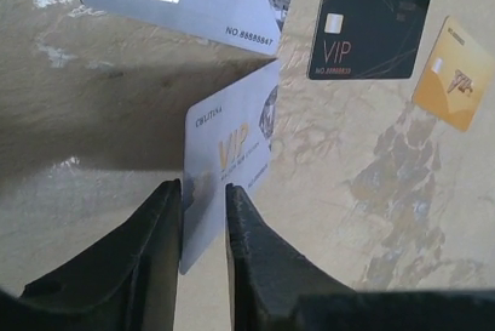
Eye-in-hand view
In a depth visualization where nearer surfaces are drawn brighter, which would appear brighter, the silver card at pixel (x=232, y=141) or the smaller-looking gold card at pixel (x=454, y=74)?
the silver card
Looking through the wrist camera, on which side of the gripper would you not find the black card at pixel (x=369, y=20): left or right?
left
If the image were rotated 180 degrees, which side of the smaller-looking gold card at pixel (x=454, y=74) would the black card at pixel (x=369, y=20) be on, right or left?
right
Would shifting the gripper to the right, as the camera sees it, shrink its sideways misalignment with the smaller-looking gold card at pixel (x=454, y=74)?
yes
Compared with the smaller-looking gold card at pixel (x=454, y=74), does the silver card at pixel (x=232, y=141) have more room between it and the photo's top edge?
yes
